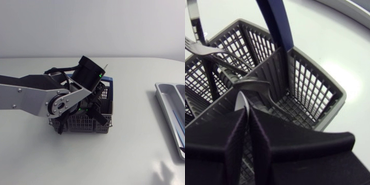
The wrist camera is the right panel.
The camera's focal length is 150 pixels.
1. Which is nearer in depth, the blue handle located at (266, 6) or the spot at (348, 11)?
The blue handle located at (266, 6).
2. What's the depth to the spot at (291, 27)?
30.0 cm.
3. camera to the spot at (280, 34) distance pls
10.8 cm.
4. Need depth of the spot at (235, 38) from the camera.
17.4 cm.
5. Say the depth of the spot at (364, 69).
24.0 cm.
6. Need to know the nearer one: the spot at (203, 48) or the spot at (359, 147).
The spot at (203, 48).
